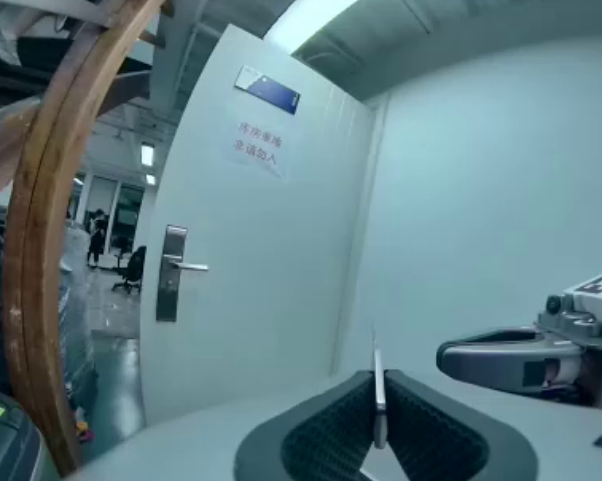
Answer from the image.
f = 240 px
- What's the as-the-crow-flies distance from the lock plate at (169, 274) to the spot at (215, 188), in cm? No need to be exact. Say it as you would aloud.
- Thirty-six centimetres
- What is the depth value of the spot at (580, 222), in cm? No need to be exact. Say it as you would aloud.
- Forty-three centimetres
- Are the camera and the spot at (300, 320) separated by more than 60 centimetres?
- Yes
